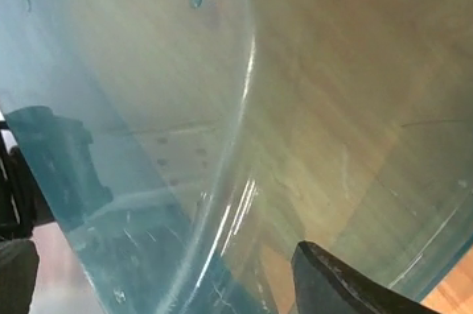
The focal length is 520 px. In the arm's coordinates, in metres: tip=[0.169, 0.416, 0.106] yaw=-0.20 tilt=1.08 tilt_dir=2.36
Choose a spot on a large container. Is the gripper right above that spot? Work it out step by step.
Large container: pixel (239, 65)
Spot straight below the gripper: (367, 193)
Gap right in the picture ≈ -0.077 m
Gap up in the picture ≈ 0.039 m
Picture right, in the arm's axes = (cos(yaw), sin(yaw)) = (cos(-0.20), sin(-0.20)) = (0.980, -0.199)
Picture up, in the arm's axes = (-sin(yaw), cos(yaw)) = (0.199, 0.980)
Move = gap right × picture right + gap up × picture up = -0.077 × (0.980, -0.199) + 0.039 × (0.199, 0.980) = (-0.068, 0.054) m
Goal = tip + move = (0.169, 0.416) + (-0.068, 0.054) = (0.101, 0.470) m
Length of the move = √((-0.068)² + 0.054²) = 0.087 m
Lined up (within 0.02 m)? 0.087 ≥ 0.02, so no
